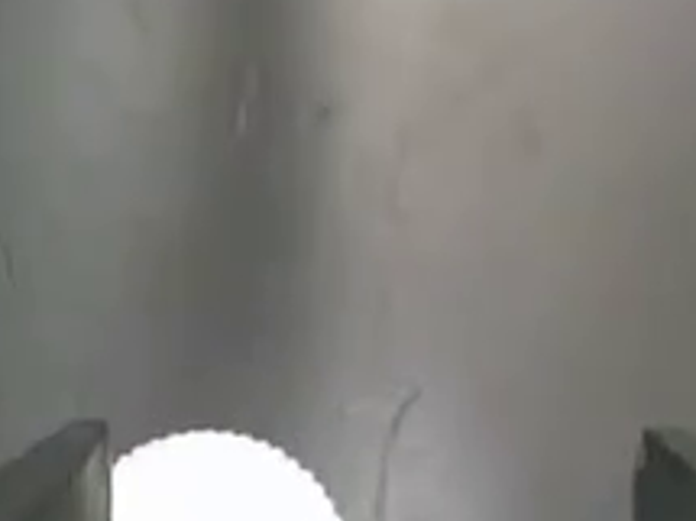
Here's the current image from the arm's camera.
Q: What distance separates the point at (224,224) from the camera?
(a) 19.1 centimeters
(b) 11.0 centimeters
A: a
Q: What's the distance to the point at (250,425) from the camera position?
(a) 34.9 centimeters
(b) 17.8 centimeters
A: b
Q: Give me the range from the camera to the point at (105,24).
(a) 20.5 centimeters
(b) 29.1 centimeters
A: a
Q: How far away does the point at (542,266) sit from the point where this was shot?
(a) 19.5 centimeters
(b) 34.3 centimeters
A: a
Q: What's the as-the-crow-flies distance from the point at (105,24) to the point at (542,266)?
(a) 20.9 centimeters
(b) 9.6 centimeters
(c) 4.4 centimeters
A: b
Q: Give me the depth of the point at (461,40).
(a) 36.3 centimeters
(b) 21.1 centimeters
A: b
Q: Find the depth of the point at (493,237).
(a) 1.9 centimeters
(b) 9.0 centimeters
(c) 19.6 centimeters
(d) 4.1 centimeters
A: c
